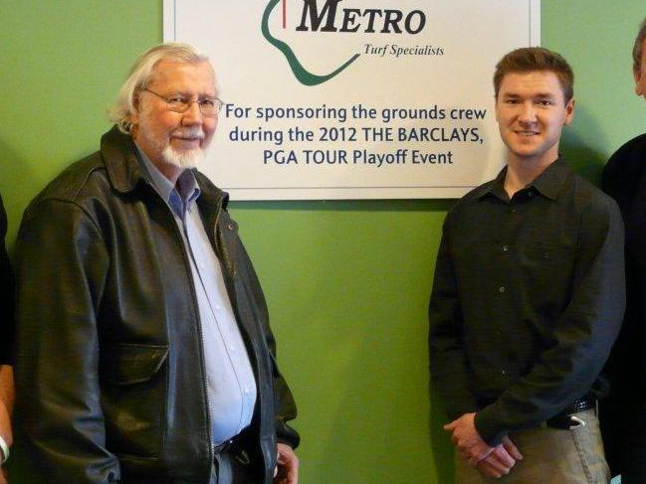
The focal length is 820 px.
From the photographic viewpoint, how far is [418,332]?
2.31 m

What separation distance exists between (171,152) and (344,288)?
2.41 feet

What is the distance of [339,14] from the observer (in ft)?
7.38

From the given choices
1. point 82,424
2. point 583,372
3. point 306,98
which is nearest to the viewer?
point 82,424

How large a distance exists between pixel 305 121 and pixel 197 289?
0.69 meters

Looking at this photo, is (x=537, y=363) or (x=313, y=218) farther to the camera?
(x=313, y=218)

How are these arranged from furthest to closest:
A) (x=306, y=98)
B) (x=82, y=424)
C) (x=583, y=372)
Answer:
1. (x=306, y=98)
2. (x=583, y=372)
3. (x=82, y=424)

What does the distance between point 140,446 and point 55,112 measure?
3.10 feet

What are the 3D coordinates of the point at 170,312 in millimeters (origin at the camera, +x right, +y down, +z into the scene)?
(-308, 143, 1645)

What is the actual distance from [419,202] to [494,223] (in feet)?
1.03

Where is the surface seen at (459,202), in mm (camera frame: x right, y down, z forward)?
(367, -107, 2205)

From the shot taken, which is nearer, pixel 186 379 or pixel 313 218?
pixel 186 379

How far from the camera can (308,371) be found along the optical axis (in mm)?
2263

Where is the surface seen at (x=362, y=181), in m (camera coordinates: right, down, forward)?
(0.11, -0.17, 2.26)

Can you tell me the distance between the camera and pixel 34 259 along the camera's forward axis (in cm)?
160

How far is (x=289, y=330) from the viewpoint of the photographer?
2249 mm

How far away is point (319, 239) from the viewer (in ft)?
7.40

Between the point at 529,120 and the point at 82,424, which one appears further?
the point at 529,120

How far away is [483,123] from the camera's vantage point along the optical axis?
2.32 metres

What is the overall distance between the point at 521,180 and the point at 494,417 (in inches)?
23.9

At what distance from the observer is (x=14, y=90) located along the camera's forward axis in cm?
207

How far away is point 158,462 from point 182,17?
116 cm

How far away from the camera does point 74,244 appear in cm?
157
